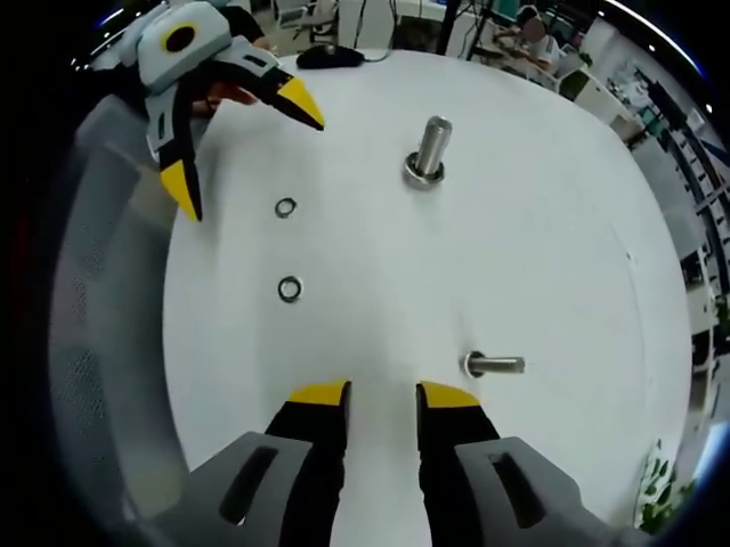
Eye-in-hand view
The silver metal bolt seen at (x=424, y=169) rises 6.6 cm from the table.
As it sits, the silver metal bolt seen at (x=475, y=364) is 6.1 cm tall.
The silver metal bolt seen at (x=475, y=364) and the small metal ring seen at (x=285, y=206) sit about 18.9 cm from each other.
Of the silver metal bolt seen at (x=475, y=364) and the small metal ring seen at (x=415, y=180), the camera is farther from the small metal ring.
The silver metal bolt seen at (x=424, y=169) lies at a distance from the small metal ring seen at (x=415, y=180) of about 1.3 cm.
